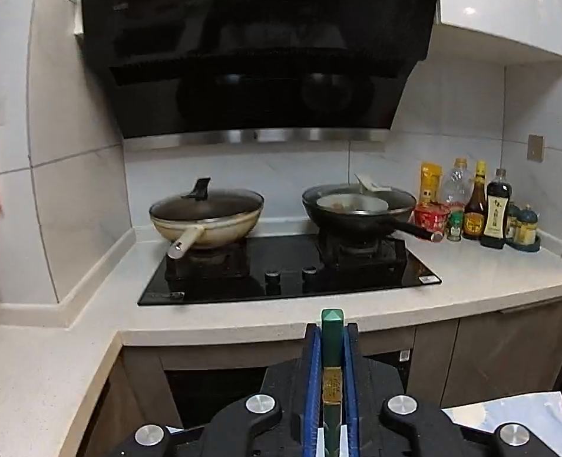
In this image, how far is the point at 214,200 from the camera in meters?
0.95

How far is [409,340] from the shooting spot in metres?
0.79

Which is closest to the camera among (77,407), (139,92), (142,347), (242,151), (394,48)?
(77,407)

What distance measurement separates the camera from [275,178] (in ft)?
4.05

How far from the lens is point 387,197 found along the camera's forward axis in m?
0.96

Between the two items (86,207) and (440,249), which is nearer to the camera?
(86,207)

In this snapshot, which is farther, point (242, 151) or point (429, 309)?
point (242, 151)

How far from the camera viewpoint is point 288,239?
121.7cm

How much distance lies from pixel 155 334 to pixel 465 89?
1313mm

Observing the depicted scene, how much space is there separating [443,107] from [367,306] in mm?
863

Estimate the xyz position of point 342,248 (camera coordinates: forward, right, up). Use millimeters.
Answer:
(1021, 175, -57)

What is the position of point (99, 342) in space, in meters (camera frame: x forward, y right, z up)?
(0.660, -0.382, -0.228)

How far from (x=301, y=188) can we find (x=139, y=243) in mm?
605

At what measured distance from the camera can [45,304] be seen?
2.265ft

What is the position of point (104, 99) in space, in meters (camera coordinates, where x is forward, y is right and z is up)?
(0.969, -0.550, 0.390)

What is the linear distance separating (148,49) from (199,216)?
1.460ft

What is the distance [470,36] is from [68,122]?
3.553ft

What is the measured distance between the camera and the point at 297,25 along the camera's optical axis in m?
0.77

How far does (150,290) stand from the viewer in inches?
34.18

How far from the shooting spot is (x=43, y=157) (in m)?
0.65

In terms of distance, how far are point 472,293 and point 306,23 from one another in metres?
0.77

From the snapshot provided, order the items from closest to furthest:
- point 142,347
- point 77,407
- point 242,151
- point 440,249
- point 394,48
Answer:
point 77,407
point 142,347
point 394,48
point 440,249
point 242,151

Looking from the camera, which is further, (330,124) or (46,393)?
(330,124)
